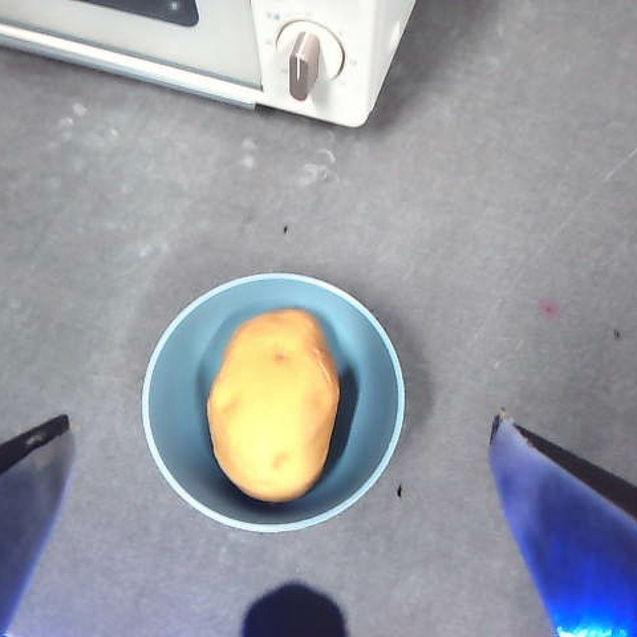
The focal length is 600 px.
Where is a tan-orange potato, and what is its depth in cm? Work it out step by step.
Pixel: (275, 404)
Opposite edges: (250, 496), (295, 309)
Apparent size = sqrt((295 - 250)^2 + (496 - 309)^2) = 192 px
True size: about 8.9 cm
Distance = focal length * true size / apparent size = 600 * 8.9 / 192 = 27.8 cm
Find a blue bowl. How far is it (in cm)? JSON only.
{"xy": [173, 398], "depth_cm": 27.8}
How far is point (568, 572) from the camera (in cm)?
8.5
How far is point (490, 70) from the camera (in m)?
0.377
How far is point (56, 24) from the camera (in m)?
0.370
